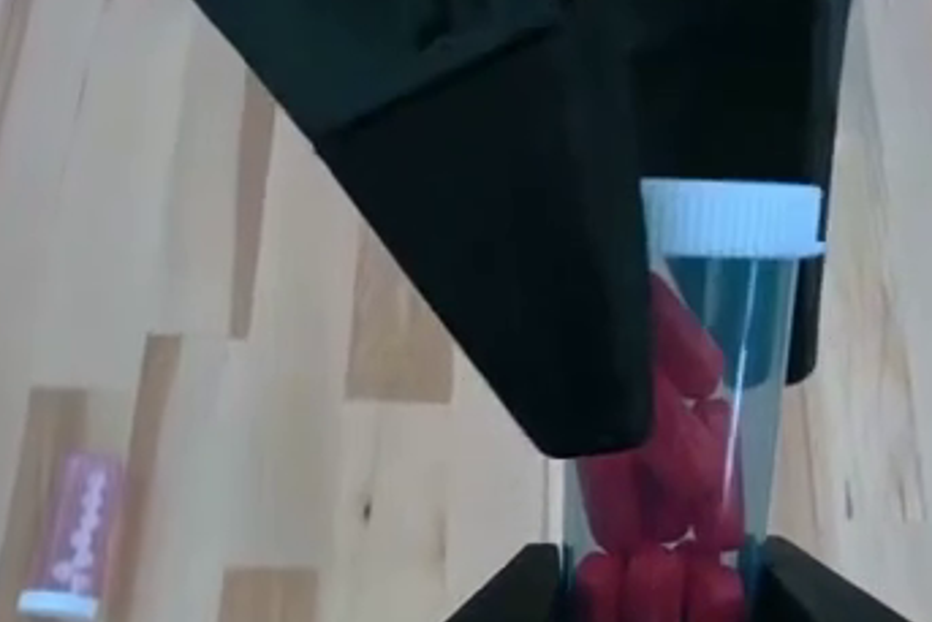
Which half of the photo, left or right, would you crop off to get rid of the white cap seen at (751, 221)?
a) left
b) right
Answer: b)
If a sonar at the camera pinged, whose echo would come back first, the white cap seen at (751, 221) or the pink bottle seen at (69, 579)?
a) the white cap
b) the pink bottle
Answer: a)
Compared with panning left, does panning the camera right carry less or more chance of the pink bottle seen at (69, 579) blocking the middle of the view?
a) more
b) less
Answer: b)
To switch this shot from landscape to portrait, suppose you rotate it a quarter turn to the left, counterclockwise. Would the white cap seen at (751, 221) then sit below or above the pink bottle seen at (69, 579)?
a) above
b) below
Answer: a)
Switching sharp focus from the white cap seen at (751, 221) to the pink bottle seen at (69, 579), should the focus distance move farther or nearer?
a) farther
b) nearer
Answer: a)
With y pointing up, when moving the mouse from the white cap seen at (751, 221) to the pink bottle seen at (69, 579), is the vertical offset negative or positive?
a) negative
b) positive
Answer: a)
